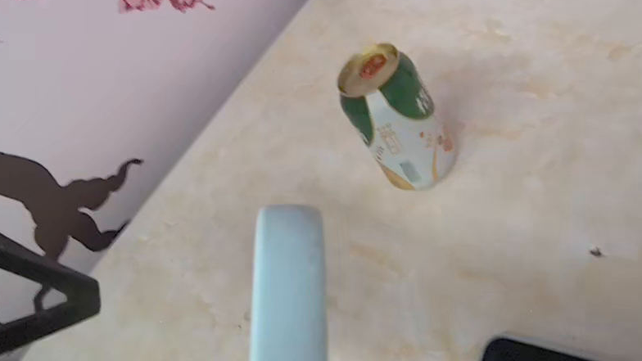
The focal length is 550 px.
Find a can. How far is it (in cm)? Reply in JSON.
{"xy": [386, 102], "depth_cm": 42.1}
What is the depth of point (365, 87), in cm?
42.6
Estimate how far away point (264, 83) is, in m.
0.769
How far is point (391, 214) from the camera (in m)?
0.496
